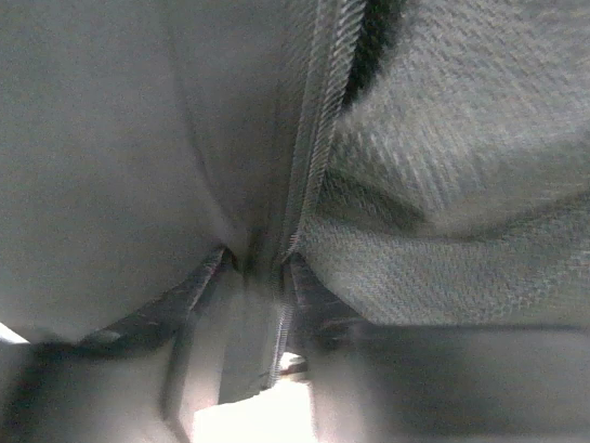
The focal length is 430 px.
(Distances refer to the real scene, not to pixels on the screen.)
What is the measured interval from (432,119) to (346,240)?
5.0 centimetres

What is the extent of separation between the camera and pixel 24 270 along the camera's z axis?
0.542ft

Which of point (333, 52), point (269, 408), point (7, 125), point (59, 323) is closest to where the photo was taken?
point (333, 52)

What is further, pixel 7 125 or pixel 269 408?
pixel 269 408

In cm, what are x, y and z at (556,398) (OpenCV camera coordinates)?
(1.9, 1.3, 3.2)

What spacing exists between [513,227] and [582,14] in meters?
0.068

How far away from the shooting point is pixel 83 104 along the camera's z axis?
12.2 centimetres

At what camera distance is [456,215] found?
13.7 cm

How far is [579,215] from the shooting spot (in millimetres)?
142

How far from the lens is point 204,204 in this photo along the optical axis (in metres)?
0.141

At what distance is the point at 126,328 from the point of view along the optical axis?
3.11 inches

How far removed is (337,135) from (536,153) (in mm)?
57

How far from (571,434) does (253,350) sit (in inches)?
6.66

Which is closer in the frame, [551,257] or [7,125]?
[7,125]

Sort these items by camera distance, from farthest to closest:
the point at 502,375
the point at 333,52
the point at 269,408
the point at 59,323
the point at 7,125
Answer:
the point at 269,408
the point at 59,323
the point at 7,125
the point at 333,52
the point at 502,375

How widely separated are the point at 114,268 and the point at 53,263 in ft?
0.080

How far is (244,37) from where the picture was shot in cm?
10.6

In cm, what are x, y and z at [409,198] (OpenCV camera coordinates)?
(3.5, -0.7, 13.1)

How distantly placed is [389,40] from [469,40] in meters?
0.021

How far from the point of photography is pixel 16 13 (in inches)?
4.16

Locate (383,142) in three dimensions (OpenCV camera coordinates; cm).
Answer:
(2.5, -2.2, 11.9)

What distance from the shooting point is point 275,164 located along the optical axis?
12.6cm

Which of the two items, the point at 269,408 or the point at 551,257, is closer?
the point at 551,257
